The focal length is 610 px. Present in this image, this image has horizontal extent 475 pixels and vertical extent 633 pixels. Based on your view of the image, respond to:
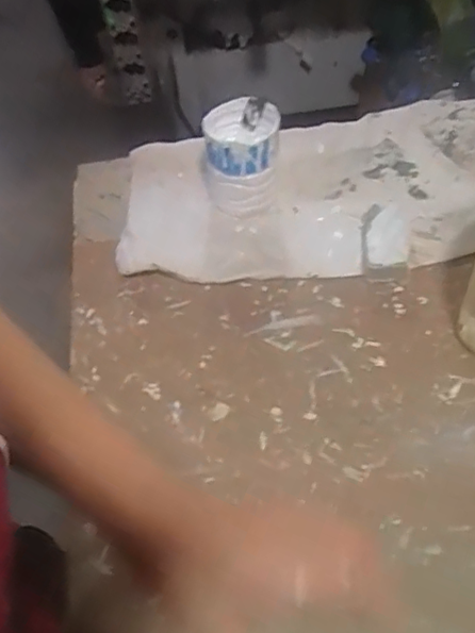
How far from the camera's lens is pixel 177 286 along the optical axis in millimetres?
532

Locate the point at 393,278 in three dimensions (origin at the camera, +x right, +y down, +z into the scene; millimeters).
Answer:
(130, -32, 511)

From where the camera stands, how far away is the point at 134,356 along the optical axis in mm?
493

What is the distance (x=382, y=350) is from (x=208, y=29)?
4.596ft

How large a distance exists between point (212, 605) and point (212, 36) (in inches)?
62.29

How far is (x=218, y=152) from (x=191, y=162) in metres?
0.11

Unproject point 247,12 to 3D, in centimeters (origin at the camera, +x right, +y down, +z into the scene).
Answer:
(2.5, -76.3, 152.9)

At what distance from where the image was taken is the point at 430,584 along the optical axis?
1.231 ft

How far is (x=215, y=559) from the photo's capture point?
1.015 ft

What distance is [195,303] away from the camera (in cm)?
52.1

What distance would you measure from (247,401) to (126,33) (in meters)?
0.96

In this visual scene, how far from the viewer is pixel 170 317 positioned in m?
0.52

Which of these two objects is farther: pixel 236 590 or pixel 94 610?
pixel 94 610

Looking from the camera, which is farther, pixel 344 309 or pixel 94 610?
pixel 344 309

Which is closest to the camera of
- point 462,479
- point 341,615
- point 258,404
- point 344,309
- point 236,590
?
point 236,590

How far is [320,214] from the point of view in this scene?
576mm

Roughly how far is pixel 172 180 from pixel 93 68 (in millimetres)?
2335

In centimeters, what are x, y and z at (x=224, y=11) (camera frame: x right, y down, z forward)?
(-3.4, -78.3, 156.4)

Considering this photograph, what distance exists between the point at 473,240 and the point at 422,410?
0.17 meters

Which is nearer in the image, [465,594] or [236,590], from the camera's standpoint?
[236,590]

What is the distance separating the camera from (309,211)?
0.58 metres

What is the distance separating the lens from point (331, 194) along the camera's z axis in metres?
0.60

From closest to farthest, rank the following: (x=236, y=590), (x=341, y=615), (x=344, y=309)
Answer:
1. (x=236, y=590)
2. (x=341, y=615)
3. (x=344, y=309)
